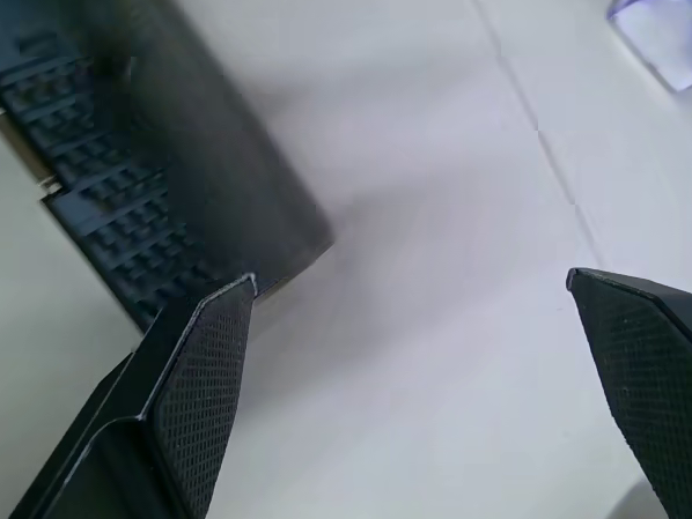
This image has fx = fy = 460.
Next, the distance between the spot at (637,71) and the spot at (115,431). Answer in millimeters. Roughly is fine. roughly 479 mm
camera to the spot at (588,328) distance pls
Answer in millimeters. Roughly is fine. It's roughly 94 mm from the lens.
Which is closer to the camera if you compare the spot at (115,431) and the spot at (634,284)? Should be the spot at (115,431).
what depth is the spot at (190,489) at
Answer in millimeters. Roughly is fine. The spot at (190,489) sits about 65 mm away.
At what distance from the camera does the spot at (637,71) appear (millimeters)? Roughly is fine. It's roughly 394 mm from the lens.
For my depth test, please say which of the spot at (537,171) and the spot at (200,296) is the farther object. It would be the spot at (537,171).
